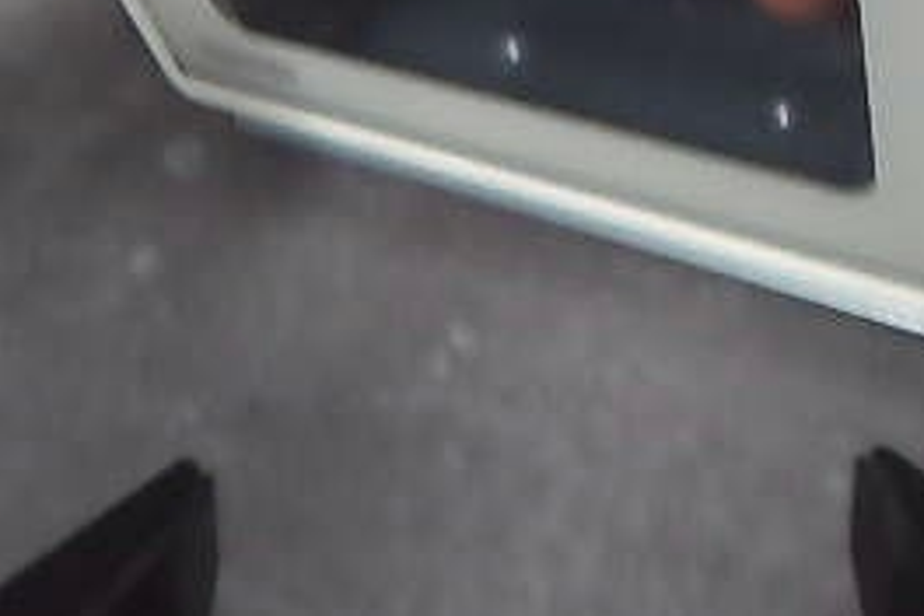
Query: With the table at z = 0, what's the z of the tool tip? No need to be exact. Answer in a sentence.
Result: I'd estimate 30 cm.
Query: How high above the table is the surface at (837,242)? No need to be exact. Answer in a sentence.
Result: It's 4 cm up.
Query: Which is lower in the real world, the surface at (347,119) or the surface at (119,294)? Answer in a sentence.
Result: The surface at (119,294) is lower.
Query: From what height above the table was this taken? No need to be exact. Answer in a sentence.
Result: It's 41 cm up.
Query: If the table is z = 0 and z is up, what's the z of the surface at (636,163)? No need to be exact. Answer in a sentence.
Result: Its height is 5 cm.
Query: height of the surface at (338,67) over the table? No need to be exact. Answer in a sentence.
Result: Its height is 6 cm.
